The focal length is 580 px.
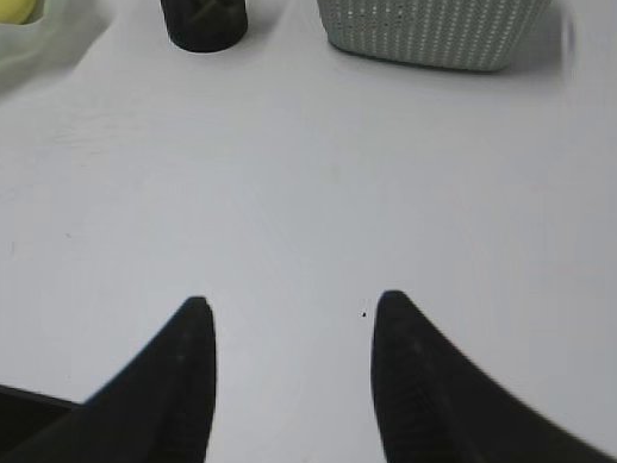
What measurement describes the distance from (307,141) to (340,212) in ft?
0.253

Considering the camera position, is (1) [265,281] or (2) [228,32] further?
(2) [228,32]

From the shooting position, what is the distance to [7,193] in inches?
17.27

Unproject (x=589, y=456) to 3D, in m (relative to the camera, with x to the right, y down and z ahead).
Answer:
(0.032, 0.026, 0.069)

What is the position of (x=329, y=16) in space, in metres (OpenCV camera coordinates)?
(0.018, -0.186, 0.502)

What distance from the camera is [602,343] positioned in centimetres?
35.8

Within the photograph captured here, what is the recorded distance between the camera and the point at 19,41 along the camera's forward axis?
0.507m

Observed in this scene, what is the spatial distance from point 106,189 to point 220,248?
10.6 cm

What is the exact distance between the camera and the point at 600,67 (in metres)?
0.511

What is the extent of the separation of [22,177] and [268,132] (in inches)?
7.57

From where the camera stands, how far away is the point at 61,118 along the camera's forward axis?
0.486m

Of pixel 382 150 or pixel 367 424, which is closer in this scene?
pixel 367 424

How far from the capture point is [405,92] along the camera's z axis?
0.498 metres

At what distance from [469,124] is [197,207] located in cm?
22.8

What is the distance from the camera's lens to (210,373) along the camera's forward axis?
0.365 feet

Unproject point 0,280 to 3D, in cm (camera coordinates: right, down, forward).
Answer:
(-20.6, 3.3, 39.4)

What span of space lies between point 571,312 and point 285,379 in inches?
7.21

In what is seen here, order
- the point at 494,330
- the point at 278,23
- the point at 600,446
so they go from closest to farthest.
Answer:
the point at 600,446
the point at 494,330
the point at 278,23

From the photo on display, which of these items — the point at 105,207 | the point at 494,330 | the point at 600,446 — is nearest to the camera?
the point at 600,446

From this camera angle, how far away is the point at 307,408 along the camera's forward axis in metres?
0.337

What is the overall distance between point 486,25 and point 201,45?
0.248 m

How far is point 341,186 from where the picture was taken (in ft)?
1.431

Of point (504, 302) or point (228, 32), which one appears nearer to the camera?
point (504, 302)
